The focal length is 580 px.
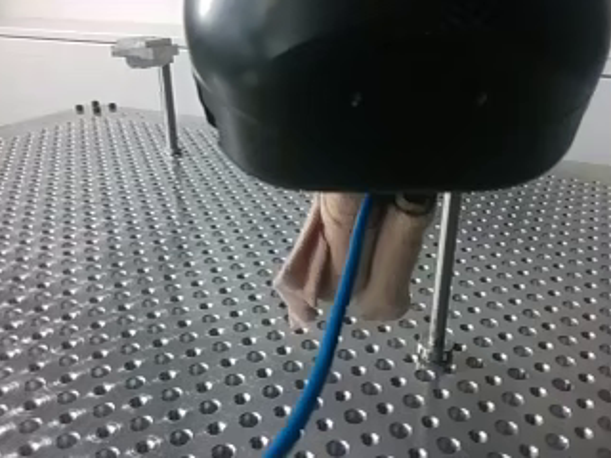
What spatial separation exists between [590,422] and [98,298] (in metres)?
0.265

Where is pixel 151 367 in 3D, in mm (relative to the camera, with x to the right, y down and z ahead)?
(-73, 66, 278)

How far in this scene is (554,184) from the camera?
0.529 meters

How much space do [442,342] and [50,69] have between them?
55.00 inches

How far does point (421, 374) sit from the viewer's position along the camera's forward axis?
0.273m

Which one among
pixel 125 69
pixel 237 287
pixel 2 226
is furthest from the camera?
pixel 125 69

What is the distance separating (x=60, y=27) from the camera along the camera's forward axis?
1446 mm

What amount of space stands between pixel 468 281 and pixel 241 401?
169 millimetres

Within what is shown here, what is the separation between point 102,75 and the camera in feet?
4.483

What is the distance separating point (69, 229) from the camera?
43.7cm

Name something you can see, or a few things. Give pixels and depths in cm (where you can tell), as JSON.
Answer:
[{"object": "thin blue cable", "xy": [323, 363]}, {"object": "slim metal post", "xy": [443, 277], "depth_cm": 26.6}]

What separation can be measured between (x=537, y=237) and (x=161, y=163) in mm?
368

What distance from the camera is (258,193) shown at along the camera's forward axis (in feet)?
1.664

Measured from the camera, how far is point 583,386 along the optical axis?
0.857ft

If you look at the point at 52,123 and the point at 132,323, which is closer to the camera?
the point at 132,323

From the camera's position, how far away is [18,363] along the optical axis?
283mm

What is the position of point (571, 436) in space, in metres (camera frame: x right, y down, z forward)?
(0.109, 0.085, 0.232)

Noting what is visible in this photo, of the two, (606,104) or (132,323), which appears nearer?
(132,323)
